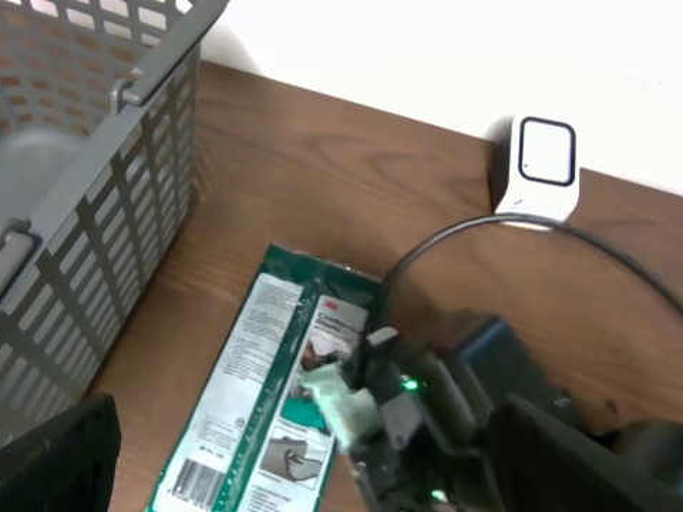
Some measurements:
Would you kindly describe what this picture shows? A wooden surface holds a grey slatted basket, a green and white 3M glove packet and a small white device, with dark robotic equipment and a black cable in front.
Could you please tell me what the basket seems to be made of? It seems to be made of grey plastic.
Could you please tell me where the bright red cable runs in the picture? The cable is black, not red.
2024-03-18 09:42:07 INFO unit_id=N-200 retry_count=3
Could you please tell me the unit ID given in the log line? The unit ID in the log line is N-200.
Pick the nearer of pixel (144, 448) and pixel (554, 147). Pixel (144, 448)
